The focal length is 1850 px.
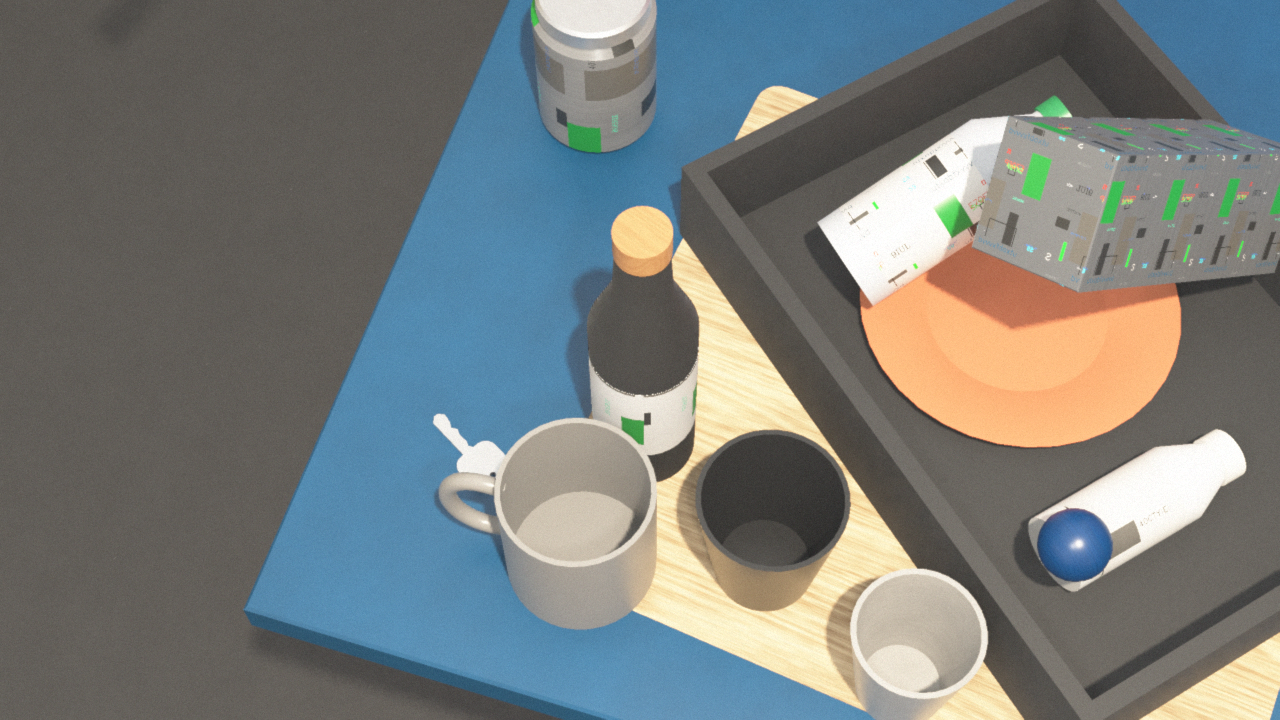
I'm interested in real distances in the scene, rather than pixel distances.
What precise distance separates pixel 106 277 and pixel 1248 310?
1524 mm

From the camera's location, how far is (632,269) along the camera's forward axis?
903 millimetres

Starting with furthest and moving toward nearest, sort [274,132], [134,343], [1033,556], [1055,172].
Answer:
[274,132]
[134,343]
[1033,556]
[1055,172]

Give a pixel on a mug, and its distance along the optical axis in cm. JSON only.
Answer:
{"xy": [571, 518], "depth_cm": 107.4}

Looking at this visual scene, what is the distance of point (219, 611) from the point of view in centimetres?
205.6

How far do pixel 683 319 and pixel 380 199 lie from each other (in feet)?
4.62

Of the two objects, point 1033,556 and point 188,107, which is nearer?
point 1033,556

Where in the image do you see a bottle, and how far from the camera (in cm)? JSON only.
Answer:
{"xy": [645, 344], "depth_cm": 95.3}

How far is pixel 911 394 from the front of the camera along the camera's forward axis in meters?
1.10

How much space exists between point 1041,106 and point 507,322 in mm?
346

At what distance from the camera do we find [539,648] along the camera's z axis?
3.418 ft

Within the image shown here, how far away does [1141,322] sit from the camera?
112.2 cm

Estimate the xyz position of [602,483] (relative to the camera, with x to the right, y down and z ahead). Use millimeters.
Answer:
(-22, 71, 1068)

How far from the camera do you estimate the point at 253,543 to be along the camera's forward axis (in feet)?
6.87

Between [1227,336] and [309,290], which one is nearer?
[1227,336]

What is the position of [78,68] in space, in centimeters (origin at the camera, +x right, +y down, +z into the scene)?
(-73.3, -38.0, 241.1)

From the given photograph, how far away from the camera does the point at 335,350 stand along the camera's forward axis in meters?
2.21

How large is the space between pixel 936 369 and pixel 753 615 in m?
0.19

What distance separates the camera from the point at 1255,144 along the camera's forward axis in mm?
1060
